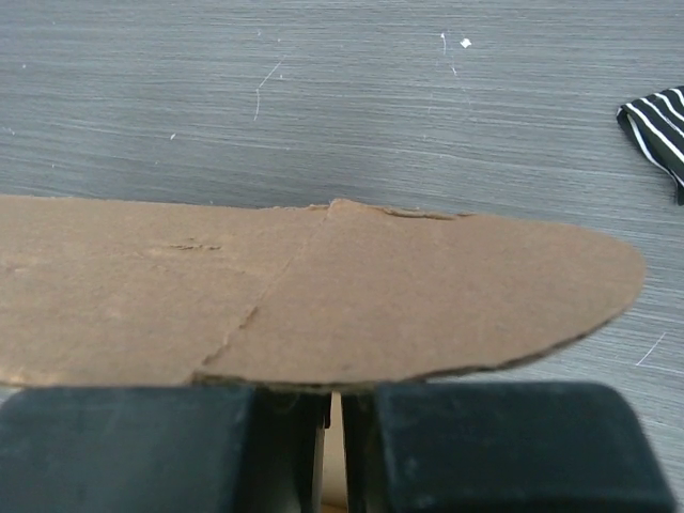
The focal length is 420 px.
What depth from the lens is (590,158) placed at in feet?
0.97

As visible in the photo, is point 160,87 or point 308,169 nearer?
point 308,169

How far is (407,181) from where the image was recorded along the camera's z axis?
32.4 cm

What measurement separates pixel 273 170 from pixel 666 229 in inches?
11.39

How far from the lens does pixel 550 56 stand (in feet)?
1.02

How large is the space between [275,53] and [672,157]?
0.31 m

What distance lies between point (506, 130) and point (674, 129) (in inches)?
4.08

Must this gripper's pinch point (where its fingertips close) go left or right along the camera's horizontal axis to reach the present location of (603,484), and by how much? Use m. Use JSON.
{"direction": "right", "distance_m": 0.021}

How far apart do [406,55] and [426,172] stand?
3.96 inches

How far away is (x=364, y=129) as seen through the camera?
1.104 feet

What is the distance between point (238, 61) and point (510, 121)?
0.24 metres

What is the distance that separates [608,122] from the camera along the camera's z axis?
296mm

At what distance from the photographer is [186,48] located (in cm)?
38.5

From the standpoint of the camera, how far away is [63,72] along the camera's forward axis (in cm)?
41.5

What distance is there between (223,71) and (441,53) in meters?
0.19

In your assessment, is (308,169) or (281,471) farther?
(308,169)

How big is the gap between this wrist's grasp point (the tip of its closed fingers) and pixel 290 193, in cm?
21.1

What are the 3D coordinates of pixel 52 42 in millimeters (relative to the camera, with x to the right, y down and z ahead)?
(-288, -223, 423)

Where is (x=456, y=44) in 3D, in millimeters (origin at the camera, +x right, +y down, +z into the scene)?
(95, -171, 328)

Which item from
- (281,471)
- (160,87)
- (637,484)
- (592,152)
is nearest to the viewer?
(637,484)

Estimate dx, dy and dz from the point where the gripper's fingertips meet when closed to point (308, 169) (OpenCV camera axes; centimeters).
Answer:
(-2.1, -9.3, 19.4)

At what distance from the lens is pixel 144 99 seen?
38.8cm

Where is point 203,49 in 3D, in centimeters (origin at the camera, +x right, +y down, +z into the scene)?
(-12.1, -19.4, 38.1)

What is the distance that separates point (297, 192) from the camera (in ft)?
1.12

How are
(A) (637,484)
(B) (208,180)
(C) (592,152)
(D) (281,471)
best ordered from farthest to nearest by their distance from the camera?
(B) (208,180), (C) (592,152), (D) (281,471), (A) (637,484)

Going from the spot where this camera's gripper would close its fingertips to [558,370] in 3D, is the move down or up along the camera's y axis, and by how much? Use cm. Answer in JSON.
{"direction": "down", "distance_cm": 5.6}

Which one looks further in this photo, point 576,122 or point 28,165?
point 28,165
